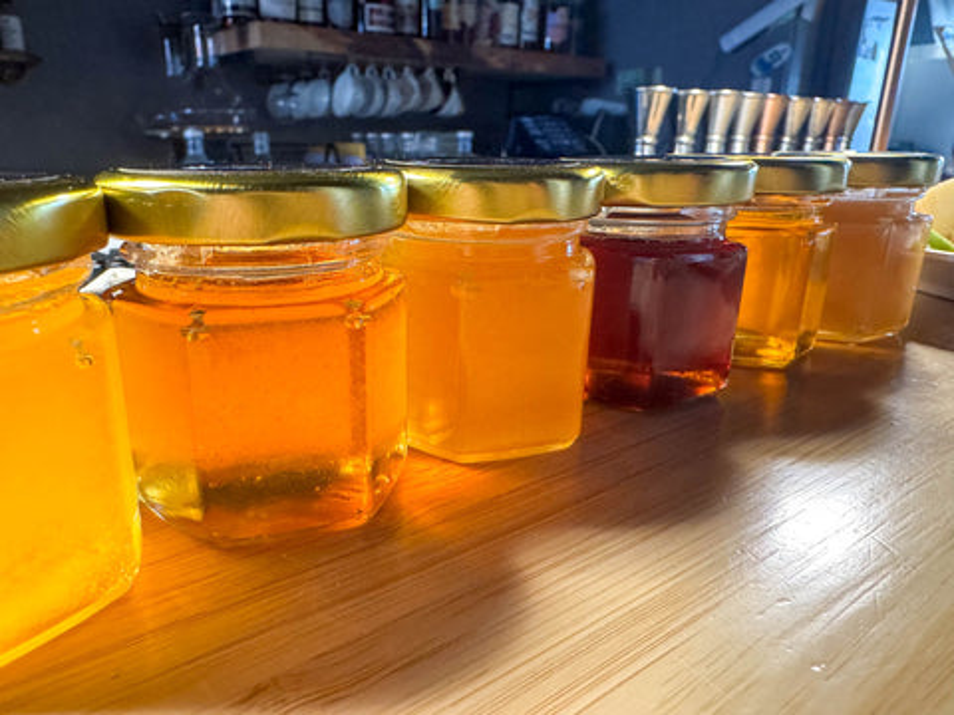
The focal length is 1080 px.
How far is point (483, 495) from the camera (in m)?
0.187
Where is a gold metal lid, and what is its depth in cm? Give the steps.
Location: (251, 203)
Edges: (108, 207), (406, 203)
Size in the image = √((406 - 108)² + (207 - 203)²) = 298 px
Physical size ≈ 4.1 cm
Depth = focal length × physical size / size in the image = 1080 × 4.1 / 298 = 14.9 cm
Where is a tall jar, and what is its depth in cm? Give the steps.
Location: (263, 344)
Edges: (243, 173), (279, 535)
Size in the image = √((279 - 243)² + (535 - 173)²) = 364 px
Physical size ≈ 5.5 cm
Depth = focal length × physical size / size in the image = 1080 × 5.5 / 364 = 16.3 cm
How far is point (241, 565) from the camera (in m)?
0.164
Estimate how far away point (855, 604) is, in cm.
15.7
